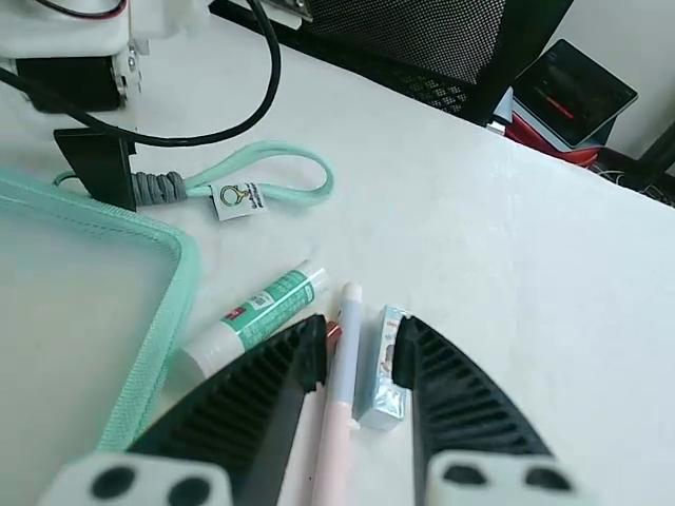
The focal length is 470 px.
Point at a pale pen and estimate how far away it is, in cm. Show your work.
Position in the image: (340, 391)
Opposite edges: (327, 394), (353, 397)
Size in the image = √((353 − 327)² + (397 − 394)²) = 26 px
Actual size ≈ 1.2 cm
Depth = focal length × actual size / size in the image = 470 × 1.2 / 26 = 21.7 cm
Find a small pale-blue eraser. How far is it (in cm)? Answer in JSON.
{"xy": [380, 369], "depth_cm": 21.9}
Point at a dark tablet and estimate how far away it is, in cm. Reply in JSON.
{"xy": [575, 91], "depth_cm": 124.9}
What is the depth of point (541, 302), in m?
0.316
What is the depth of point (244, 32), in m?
0.421
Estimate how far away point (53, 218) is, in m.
0.238
